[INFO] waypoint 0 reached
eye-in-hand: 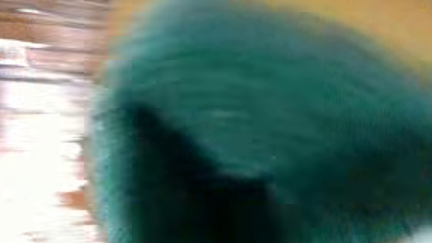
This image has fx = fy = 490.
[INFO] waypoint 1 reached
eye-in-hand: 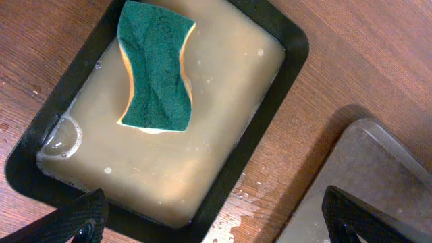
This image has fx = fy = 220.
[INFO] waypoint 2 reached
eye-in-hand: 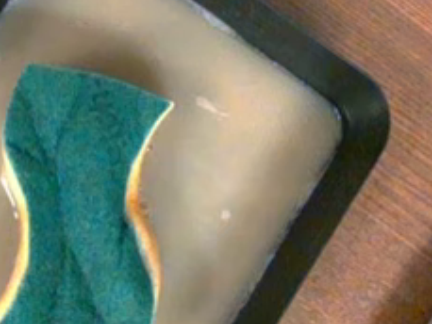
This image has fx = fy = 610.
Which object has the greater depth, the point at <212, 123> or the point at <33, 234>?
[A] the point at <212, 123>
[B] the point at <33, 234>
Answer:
A
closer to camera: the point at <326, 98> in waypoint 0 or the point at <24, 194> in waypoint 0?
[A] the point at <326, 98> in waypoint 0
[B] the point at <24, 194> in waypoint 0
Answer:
A
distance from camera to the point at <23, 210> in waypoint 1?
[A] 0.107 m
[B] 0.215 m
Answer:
B
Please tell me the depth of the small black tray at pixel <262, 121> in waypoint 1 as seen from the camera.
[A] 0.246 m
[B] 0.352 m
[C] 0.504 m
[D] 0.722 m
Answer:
A
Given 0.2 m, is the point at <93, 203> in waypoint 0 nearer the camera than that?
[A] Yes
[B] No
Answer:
A
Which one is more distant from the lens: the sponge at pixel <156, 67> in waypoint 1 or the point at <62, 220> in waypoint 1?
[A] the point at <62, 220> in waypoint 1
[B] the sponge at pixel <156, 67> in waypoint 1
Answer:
B
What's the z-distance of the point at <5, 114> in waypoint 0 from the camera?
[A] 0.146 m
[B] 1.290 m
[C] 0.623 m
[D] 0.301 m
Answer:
A
